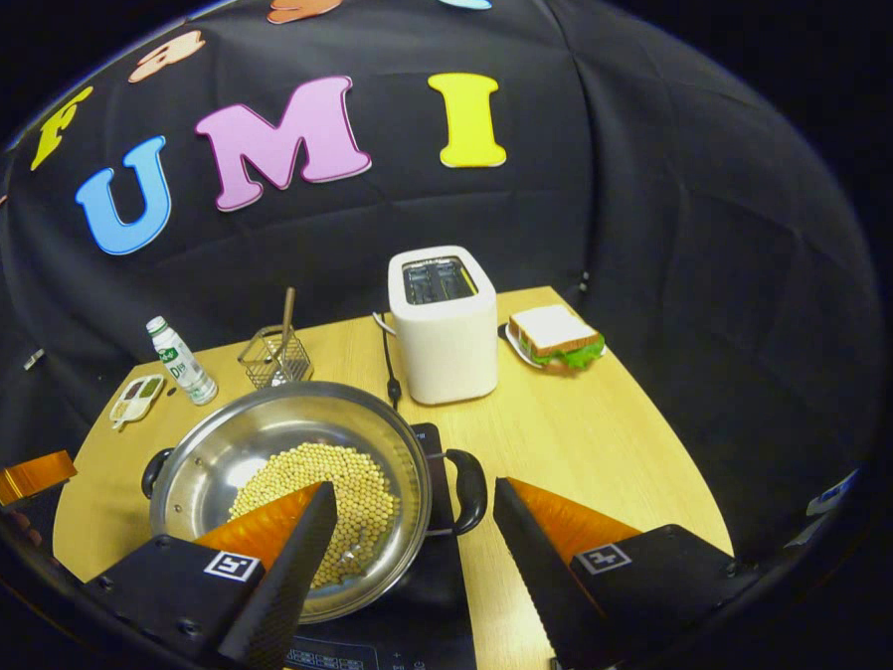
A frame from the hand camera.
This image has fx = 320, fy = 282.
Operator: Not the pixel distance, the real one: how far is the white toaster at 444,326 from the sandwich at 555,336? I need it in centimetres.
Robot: Looks like 19.1 cm.
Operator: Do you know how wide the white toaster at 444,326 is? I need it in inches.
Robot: I'd put it at 4.8 in.
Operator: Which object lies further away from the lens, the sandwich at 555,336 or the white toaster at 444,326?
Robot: My answer is the sandwich.
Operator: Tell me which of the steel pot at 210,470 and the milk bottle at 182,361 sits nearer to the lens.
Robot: The steel pot is nearer.
